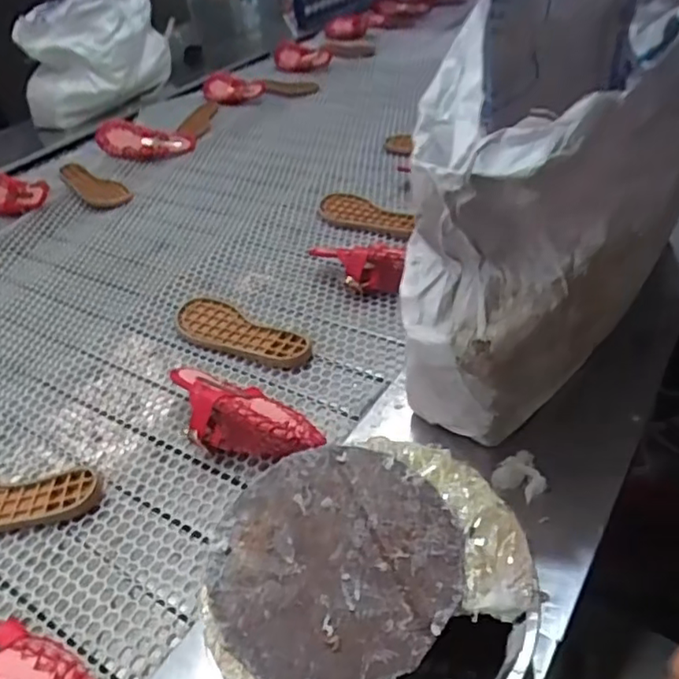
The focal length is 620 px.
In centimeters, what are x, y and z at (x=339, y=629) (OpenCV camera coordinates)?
(0.0, 18.5, 39.8)

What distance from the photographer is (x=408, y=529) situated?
17.78 inches

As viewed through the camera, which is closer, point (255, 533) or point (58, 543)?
point (255, 533)

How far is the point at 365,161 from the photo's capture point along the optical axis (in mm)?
1232

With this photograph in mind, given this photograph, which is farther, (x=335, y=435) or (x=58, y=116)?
(x=58, y=116)

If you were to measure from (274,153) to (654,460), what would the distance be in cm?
93.6

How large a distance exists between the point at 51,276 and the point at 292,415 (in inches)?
21.72

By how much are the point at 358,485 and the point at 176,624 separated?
19.5 cm

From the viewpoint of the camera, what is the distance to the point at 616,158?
452mm

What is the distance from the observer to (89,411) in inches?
29.18

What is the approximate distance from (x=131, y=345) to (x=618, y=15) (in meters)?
0.706

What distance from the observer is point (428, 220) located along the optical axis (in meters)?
0.512

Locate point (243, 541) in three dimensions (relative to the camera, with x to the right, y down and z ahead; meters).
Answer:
(-0.071, 0.149, 0.460)

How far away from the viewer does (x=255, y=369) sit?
2.499ft

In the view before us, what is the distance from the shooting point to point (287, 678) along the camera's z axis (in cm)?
38.2

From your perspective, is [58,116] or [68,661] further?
[58,116]

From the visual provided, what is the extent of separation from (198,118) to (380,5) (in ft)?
2.079

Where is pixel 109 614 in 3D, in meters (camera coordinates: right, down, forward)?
(-0.196, 0.233, 0.531)

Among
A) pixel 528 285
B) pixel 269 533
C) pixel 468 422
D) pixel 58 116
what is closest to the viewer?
pixel 269 533

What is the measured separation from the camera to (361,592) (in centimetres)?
41.8

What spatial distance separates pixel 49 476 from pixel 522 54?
68.3 cm

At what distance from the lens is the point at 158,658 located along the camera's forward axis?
49.7 centimetres

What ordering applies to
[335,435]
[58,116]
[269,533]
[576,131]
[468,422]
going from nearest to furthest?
[576,131], [269,533], [468,422], [335,435], [58,116]
